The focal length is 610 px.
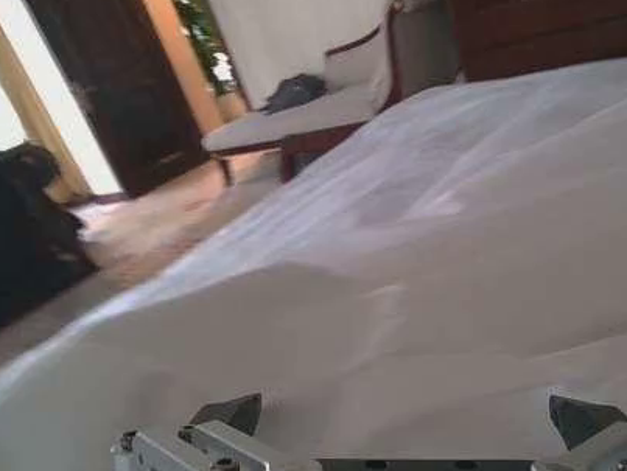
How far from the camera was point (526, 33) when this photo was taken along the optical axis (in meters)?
2.846

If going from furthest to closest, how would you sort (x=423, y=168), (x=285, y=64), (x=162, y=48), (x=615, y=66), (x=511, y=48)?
(x=162, y=48) → (x=285, y=64) → (x=511, y=48) → (x=615, y=66) → (x=423, y=168)

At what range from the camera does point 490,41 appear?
117.15 inches

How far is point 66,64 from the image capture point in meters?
4.806

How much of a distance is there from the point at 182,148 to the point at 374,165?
4420 mm

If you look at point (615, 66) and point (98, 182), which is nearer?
point (615, 66)

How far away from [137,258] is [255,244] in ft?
8.682

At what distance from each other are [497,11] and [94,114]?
328.2cm

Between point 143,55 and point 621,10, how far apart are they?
3.800 meters

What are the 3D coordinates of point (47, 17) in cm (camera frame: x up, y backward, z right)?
(158.4, -472.8, -192.3)

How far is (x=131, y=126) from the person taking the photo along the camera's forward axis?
5129 mm

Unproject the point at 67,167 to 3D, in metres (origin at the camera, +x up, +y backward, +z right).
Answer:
(0.564, -5.339, -2.033)

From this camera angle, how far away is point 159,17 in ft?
17.180

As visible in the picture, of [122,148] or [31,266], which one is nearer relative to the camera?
[31,266]

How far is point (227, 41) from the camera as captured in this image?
4.682 metres

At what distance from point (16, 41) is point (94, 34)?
58.0cm

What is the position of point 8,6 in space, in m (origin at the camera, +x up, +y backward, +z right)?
(1.667, -4.770, -2.211)

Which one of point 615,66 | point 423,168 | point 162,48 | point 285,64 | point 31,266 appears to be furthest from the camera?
point 162,48

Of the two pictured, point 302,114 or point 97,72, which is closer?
point 302,114

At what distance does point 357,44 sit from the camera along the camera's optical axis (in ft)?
12.891

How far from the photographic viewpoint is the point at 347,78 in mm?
4015

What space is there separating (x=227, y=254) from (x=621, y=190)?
78.8 centimetres

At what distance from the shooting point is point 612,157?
0.435 metres
